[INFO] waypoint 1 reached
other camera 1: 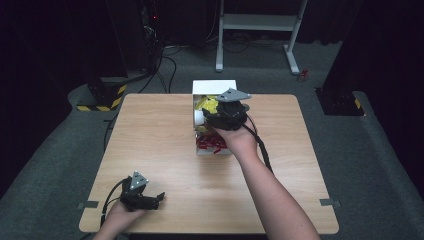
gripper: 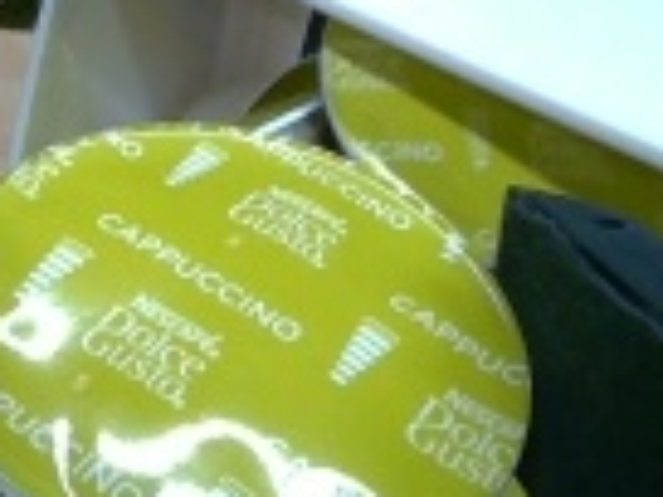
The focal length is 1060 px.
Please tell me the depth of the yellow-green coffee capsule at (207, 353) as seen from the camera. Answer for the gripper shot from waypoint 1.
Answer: roughly 0.083 m
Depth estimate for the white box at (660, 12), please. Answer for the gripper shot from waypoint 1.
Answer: roughly 0.147 m
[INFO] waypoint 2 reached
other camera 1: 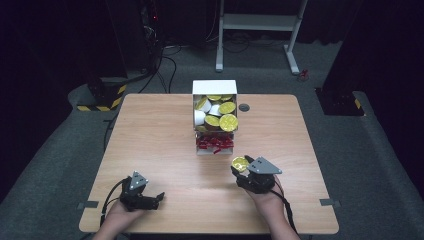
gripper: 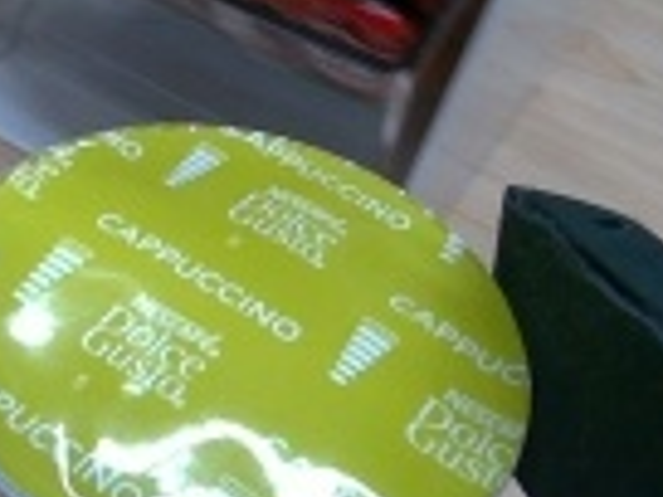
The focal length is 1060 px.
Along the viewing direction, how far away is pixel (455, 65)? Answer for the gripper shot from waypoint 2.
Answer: roughly 0.201 m
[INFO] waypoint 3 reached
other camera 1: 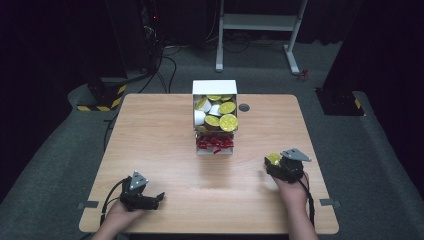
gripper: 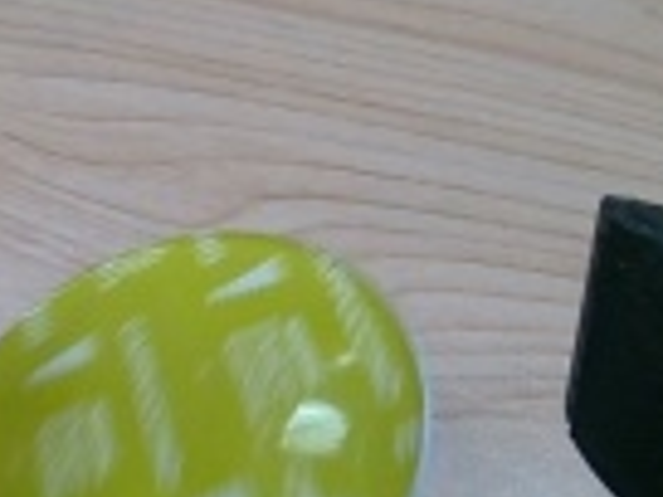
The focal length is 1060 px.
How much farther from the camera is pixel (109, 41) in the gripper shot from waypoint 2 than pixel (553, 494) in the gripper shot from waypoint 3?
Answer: 0.137 m
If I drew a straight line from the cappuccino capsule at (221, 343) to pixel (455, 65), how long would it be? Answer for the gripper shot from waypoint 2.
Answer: roughly 0.126 m
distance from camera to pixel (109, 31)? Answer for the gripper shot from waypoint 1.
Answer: roughly 0.161 m
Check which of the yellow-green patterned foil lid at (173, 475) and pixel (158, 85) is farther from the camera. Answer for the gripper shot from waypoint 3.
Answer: pixel (158, 85)
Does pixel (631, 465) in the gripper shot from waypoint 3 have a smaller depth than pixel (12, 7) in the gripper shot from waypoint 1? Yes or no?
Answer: yes
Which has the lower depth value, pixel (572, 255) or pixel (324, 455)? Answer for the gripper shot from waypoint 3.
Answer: pixel (324, 455)
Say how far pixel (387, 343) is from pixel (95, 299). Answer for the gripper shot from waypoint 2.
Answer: roughly 0.024 m
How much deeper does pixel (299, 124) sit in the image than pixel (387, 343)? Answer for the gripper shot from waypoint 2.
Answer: roughly 0.187 m
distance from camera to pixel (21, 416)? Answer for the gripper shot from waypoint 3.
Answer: roughly 0.094 m
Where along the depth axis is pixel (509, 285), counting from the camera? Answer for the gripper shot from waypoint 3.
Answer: roughly 0.168 m
